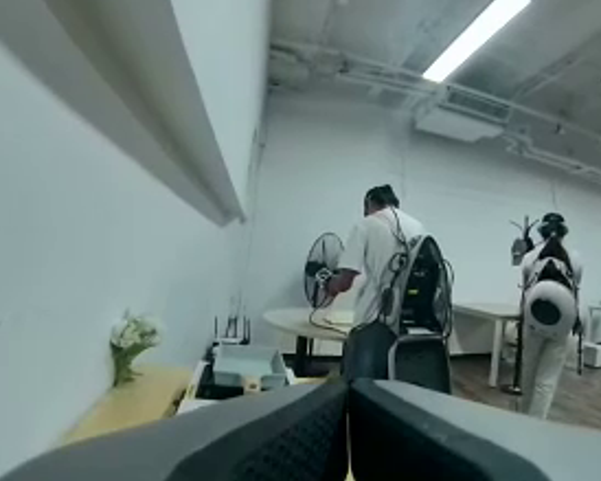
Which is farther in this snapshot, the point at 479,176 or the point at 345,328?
the point at 479,176

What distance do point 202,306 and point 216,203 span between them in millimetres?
684

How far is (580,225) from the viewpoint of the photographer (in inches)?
159.78

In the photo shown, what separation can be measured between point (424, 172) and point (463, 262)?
1.239 metres

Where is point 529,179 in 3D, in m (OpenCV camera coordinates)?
(3.237, -0.855, 3.987)

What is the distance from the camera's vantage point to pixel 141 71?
24.71 inches

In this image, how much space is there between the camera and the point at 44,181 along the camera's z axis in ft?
1.484

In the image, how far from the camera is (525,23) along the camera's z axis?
2.247 m

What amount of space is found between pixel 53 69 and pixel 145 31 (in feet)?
0.547

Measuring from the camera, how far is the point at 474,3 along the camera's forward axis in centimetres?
216.4

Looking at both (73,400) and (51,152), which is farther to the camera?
(73,400)

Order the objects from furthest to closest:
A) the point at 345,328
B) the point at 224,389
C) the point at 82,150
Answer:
the point at 345,328 > the point at 224,389 > the point at 82,150

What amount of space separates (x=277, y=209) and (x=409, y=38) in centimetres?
218.1

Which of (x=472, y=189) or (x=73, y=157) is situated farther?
(x=472, y=189)

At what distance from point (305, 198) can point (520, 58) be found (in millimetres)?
2824

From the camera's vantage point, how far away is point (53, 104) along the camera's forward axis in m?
0.431

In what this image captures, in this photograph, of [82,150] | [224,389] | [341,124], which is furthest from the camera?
[341,124]

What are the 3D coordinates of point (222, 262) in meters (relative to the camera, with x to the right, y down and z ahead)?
(-0.660, 0.188, 2.796)

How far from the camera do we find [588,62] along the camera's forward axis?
262.3 centimetres

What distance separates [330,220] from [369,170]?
774 millimetres

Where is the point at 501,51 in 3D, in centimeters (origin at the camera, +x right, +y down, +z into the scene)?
(203.6, -195.0, 272.7)

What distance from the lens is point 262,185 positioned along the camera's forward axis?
360.5 cm

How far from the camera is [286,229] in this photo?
3.597 meters
